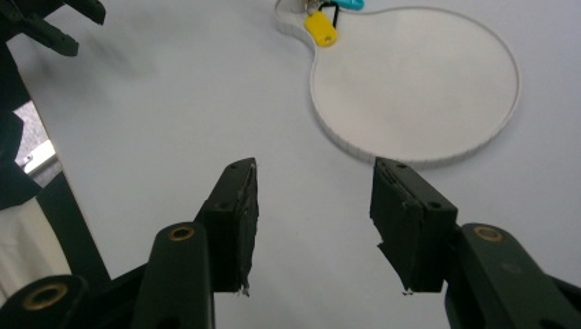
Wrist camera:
<question>How far is the spot at pixel (524, 100) from where the picture was taken?</question>
<answer>About 24.0 centimeters.</answer>
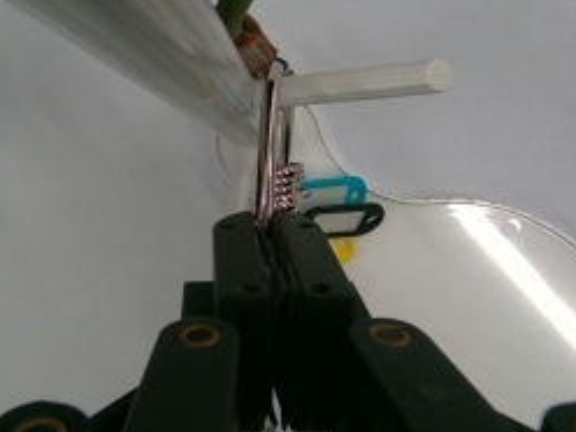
<question>How far is the spot at pixel (396, 289) from where the picture was taken?</question>
<answer>About 26.3 centimeters.</answer>
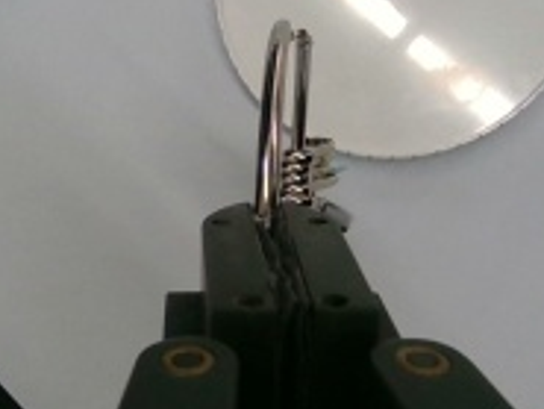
<question>How far is the spot at pixel (192, 136) from where the picture was taken?</question>
<answer>About 33.3 centimeters.</answer>
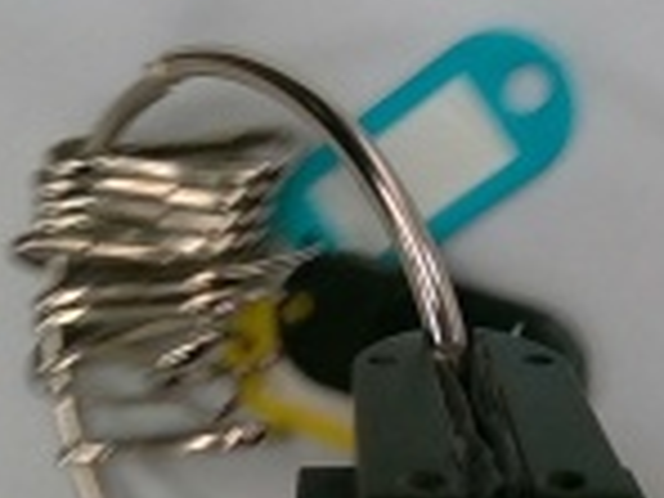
<question>How far is the spot at pixel (392, 464) from where the picture was taken?</question>
<answer>About 8.4 centimeters.</answer>
